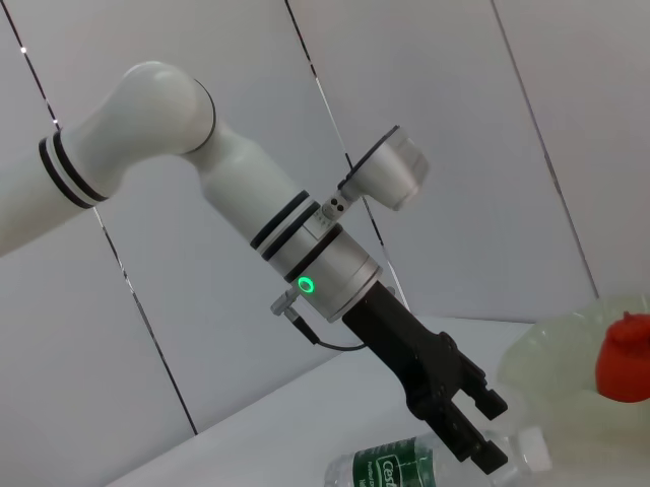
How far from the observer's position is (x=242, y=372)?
0.97 meters

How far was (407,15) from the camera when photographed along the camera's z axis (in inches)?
30.96

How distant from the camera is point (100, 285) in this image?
34.92 inches

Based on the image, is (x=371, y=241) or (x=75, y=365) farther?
(x=371, y=241)

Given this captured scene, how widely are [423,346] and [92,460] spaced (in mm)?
636

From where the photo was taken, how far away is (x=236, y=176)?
433 mm

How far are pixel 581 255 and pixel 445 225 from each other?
8.86 inches

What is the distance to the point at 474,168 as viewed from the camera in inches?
31.12

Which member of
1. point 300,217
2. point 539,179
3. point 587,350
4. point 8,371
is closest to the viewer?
point 300,217

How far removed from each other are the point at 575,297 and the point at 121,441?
0.65 meters

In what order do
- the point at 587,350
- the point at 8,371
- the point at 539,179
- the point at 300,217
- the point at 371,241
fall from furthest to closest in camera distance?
the point at 371,241
the point at 8,371
the point at 539,179
the point at 587,350
the point at 300,217

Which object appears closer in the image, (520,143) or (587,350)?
(587,350)

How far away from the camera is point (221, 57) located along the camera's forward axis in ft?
3.13

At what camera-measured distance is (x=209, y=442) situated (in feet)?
2.80

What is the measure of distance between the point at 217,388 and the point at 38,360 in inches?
10.07

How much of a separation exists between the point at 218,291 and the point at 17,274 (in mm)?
277

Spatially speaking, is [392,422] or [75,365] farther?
[75,365]

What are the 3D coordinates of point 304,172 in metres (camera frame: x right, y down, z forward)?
(-0.046, -0.118, 1.006)

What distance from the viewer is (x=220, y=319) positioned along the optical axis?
956mm

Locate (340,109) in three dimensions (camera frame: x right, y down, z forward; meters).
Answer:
(0.014, -0.220, 0.994)

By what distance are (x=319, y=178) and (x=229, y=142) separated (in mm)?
580

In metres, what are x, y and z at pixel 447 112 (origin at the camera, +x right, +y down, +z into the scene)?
(0.148, -0.171, 0.792)

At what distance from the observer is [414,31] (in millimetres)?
786
